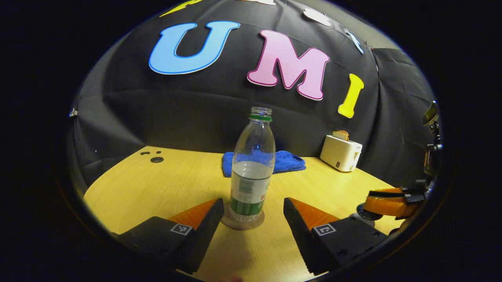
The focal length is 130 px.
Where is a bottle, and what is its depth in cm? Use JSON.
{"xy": [253, 161], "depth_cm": 16.6}
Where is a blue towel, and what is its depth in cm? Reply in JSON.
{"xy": [290, 163], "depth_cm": 49.7}
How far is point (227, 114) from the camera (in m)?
0.474
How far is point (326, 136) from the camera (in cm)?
61.2
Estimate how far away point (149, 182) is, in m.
0.269
